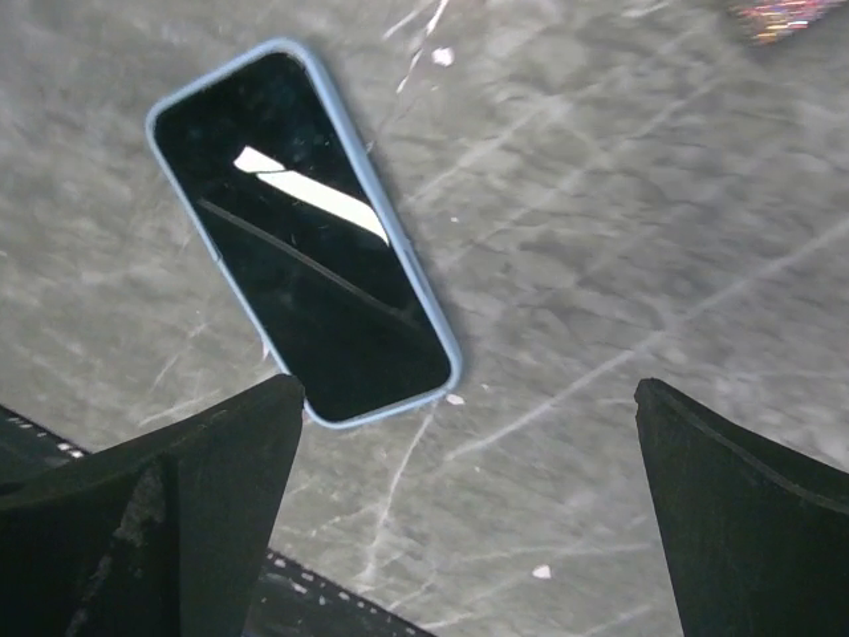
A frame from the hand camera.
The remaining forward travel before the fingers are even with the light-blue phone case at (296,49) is 12 cm.
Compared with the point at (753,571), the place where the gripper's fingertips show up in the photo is higher.
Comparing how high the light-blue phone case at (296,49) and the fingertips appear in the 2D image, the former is higher.
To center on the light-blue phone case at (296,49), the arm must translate left.
